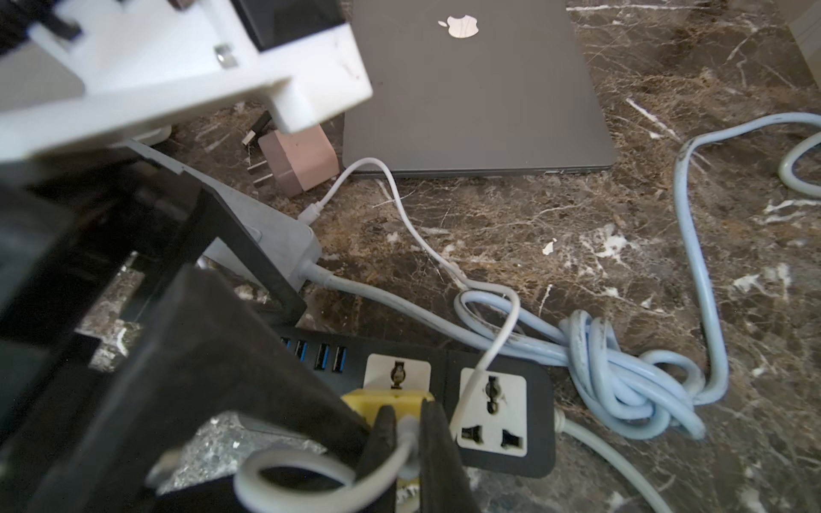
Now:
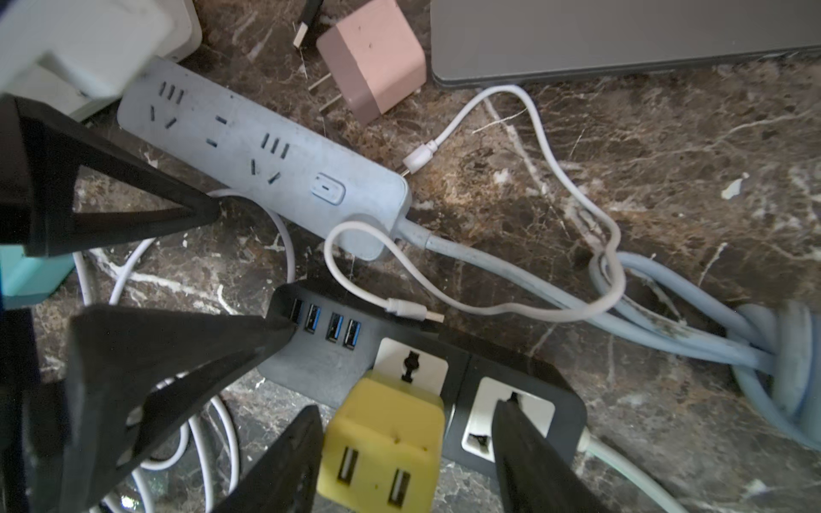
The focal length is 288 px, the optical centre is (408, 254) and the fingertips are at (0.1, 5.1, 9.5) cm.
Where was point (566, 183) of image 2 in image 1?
[440, 243]
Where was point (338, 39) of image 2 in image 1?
[274, 139]
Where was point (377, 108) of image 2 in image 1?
[299, 185]
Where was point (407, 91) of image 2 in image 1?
[324, 177]
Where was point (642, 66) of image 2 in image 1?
[482, 171]
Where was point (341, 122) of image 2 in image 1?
[271, 195]
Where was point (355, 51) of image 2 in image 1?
[285, 146]
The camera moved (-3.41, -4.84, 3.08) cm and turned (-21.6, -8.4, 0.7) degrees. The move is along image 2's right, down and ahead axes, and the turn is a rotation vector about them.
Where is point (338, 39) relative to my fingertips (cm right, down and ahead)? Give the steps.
In image 1: (274, 139)
Lens distortion: small
With the camera's turn undone = (274, 139) rotated by (21.6, 8.4, -0.7) degrees = (293, -2)
Parallax in x = 293 − 338 = -45 px
Pixels from centre = 293 − 408 = -115 px
Depth = (focal length × move right − pixels from centre × move ahead) ÷ parallax = (288 × (-3.41) − (-115) × 3.08) ÷ (-45) = (-982.08 − (-354.2)) ÷ (-45) = -627.88 ÷ (-45) = 14.0 cm
Right of the camera ≈ -3.4 cm
Down from the camera ≈ -9.8 cm
From the fingertips = (right, down, depth) − fingertips = (-3.4, -9.8, 14.0) − (0.1, 5.1, 9.5) = (-3.5, -14.9, 4.5) cm
Between the fingers? no
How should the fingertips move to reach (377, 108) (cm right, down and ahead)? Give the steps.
In image 1: (299, 185)
Lens distortion: small
With the camera's turn undone = (299, 185) rotated by (21.6, 8.4, -0.7) degrees = (329, 60)
Parallax in x = 329 − 377 = -48 px
Pixels from centre = 329 − 408 = -79 px
Depth = (focal length × move right − pixels from centre × move ahead) ÷ parallax = (288 × (-3.41) − (-79) × 3.08) ÷ (-48) = (-982.08 − (-243.32)) ÷ (-48) = -738.76 ÷ (-48) = 15.4 cm
Right of the camera ≈ -1.7 cm
Down from the camera ≈ -7.3 cm
From the fingertips = (right, down, depth) − fingertips = (-1.7, -7.3, 15.4) − (0.1, 5.1, 9.5) = (-1.8, -12.4, 5.9) cm
Between the fingers? no
